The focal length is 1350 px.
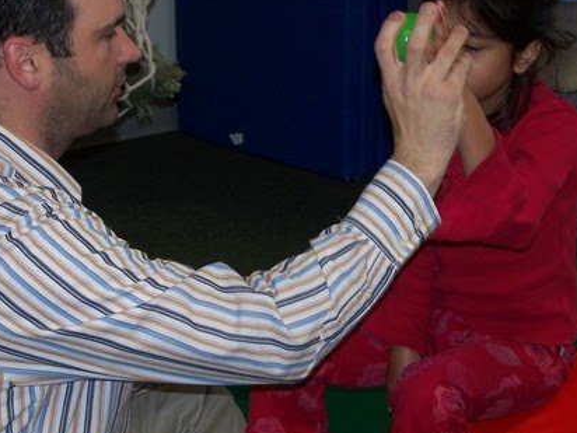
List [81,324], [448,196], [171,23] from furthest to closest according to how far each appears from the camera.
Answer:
[171,23] > [448,196] > [81,324]

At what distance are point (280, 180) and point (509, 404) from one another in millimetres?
1866

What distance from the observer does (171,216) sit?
338 cm

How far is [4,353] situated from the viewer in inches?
51.3

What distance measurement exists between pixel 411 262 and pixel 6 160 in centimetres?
70

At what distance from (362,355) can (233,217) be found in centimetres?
142

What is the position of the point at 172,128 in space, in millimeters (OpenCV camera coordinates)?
(-349, -266, 4083)

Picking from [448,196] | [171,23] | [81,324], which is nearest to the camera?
[81,324]

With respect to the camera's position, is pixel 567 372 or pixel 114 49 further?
pixel 567 372

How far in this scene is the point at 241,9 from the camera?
3716mm

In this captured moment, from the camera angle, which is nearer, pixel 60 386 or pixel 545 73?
pixel 60 386

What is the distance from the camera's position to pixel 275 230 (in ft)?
10.7

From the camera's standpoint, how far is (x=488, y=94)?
6.08 ft

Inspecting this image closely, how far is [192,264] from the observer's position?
10.1 ft

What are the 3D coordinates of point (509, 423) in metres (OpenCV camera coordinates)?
(0.30, 0.28, 1.86)

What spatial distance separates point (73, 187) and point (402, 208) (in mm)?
352

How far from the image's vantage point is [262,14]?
12.0 feet

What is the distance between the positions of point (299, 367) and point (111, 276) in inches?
8.8

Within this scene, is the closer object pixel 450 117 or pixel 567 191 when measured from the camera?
pixel 450 117

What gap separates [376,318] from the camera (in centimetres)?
194

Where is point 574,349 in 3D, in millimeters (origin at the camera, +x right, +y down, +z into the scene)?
(426, 198, 2012)

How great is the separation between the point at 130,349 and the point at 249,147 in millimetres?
2571

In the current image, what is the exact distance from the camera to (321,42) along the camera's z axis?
351 centimetres
